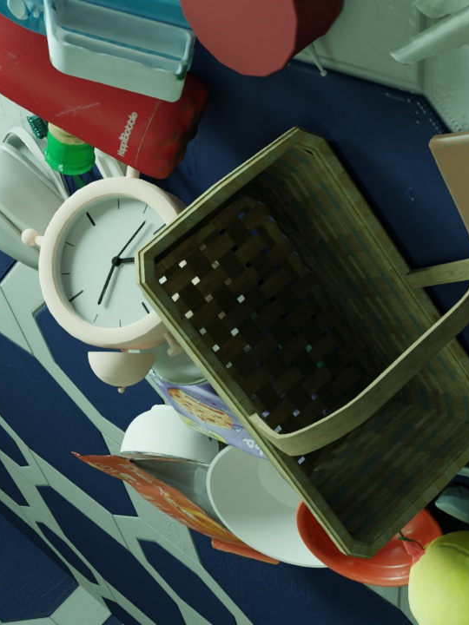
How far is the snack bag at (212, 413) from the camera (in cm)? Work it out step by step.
Opposite edges: (150, 371), (264, 456)
Actual size: about 12.6 cm
Size in the image = sqrt((264 - 150)^2 + (456 - 371)^2) = 142 px
Focal length: about 800 px
Distance from the camera = focal length * actual size / size in the image = 800 * 12.6 / 142 = 71.0 cm
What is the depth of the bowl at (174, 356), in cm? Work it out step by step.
Opposite edges: (158, 377), (247, 298)
Actual size: about 9.9 cm
Size in the image = sqrt((247 - 158)^2 + (377 - 298)^2) = 119 px
Distance from the camera = focal length * actual size / size in the image = 800 * 9.9 / 119 = 66.6 cm
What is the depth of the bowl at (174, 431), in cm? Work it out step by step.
Opposite edges: (122, 439), (219, 448)
Actual size: about 11.2 cm
Size in the image = sqrt((219 - 122)^2 + (448 - 439)^2) = 97 px
Distance from the camera = focal length * actual size / size in the image = 800 * 11.2 / 97 = 92.4 cm
